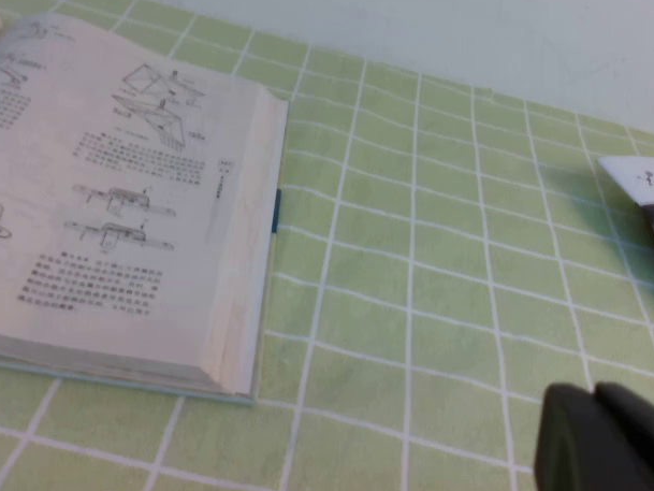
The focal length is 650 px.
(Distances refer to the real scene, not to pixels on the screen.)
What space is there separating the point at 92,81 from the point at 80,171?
8.7cm

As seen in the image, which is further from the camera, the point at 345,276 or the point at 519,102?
the point at 519,102

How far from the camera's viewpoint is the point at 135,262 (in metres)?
0.31

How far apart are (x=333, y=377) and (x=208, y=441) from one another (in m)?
0.07

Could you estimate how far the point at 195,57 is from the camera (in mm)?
494

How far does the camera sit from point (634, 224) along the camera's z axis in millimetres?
473

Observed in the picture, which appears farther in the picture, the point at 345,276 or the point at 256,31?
the point at 256,31

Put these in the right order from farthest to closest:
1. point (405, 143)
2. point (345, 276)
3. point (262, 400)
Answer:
point (405, 143) → point (345, 276) → point (262, 400)

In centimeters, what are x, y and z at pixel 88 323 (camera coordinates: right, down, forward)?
(-9.9, 3.3, 27.3)

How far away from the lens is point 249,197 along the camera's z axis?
1.238ft

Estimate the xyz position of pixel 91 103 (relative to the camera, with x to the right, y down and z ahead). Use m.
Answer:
(-0.137, -0.082, 0.384)

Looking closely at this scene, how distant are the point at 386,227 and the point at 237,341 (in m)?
0.14

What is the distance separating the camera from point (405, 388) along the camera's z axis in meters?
0.31

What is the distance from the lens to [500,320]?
0.36 metres

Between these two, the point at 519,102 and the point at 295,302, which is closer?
the point at 295,302

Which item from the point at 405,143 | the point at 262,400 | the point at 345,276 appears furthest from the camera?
the point at 405,143

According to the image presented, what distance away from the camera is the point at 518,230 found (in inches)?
17.04

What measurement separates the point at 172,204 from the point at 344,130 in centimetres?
16.8

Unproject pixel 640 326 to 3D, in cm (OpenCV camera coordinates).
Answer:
(18.7, 4.8, 39.1)

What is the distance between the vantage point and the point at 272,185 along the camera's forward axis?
0.40 m

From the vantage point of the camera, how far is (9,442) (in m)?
0.24

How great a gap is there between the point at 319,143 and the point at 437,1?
0.18 metres

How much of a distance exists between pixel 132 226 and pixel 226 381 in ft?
0.32
